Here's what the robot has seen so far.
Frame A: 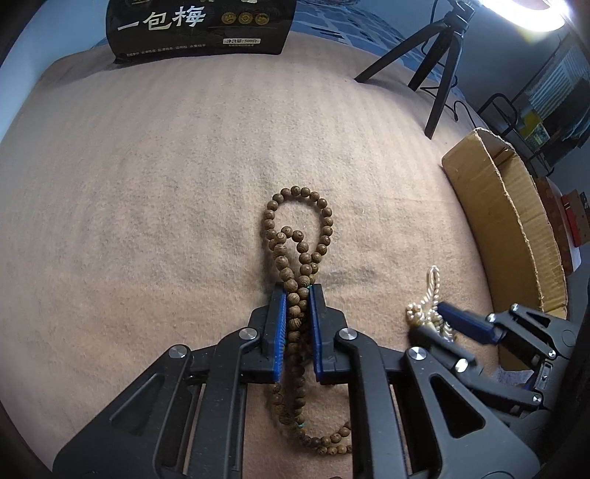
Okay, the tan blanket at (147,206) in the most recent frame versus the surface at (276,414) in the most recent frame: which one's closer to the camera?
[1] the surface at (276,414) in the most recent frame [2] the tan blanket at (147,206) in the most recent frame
[1]
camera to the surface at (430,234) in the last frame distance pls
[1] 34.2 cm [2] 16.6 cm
[2]
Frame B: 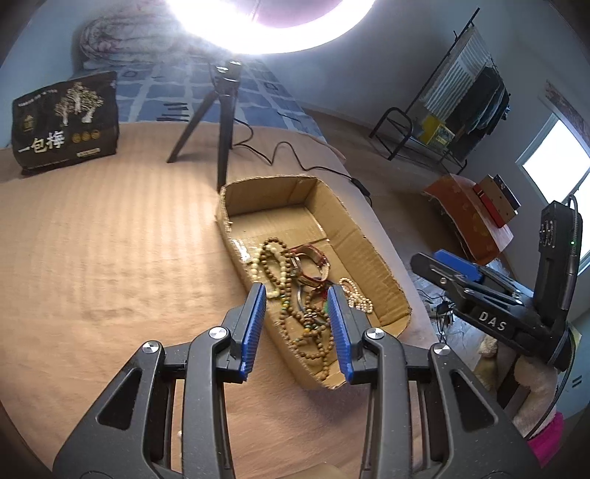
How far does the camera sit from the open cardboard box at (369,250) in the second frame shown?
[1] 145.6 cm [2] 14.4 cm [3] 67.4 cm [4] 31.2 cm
[4]
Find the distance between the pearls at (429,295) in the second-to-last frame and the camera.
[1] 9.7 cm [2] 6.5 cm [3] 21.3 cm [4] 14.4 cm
[4]
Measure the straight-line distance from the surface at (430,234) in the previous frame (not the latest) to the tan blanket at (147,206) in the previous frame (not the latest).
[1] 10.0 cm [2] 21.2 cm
[2]
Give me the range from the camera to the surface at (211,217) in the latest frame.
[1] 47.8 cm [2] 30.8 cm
[2]
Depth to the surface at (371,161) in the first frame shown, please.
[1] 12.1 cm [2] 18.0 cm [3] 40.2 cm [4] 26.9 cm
[2]
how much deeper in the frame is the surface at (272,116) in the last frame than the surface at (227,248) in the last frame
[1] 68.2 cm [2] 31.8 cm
[2]
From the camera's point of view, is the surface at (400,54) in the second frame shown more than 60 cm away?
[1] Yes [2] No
[1]
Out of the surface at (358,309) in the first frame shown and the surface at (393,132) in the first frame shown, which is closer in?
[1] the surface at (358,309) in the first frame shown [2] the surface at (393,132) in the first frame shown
[1]
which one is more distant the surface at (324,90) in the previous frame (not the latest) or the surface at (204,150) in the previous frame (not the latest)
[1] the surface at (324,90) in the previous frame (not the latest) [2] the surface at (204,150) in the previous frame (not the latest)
[1]
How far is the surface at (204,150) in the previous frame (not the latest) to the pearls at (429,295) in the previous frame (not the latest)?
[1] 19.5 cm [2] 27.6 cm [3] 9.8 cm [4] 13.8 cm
[1]
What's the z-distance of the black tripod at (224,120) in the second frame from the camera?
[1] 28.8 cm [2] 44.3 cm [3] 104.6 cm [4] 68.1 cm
[1]
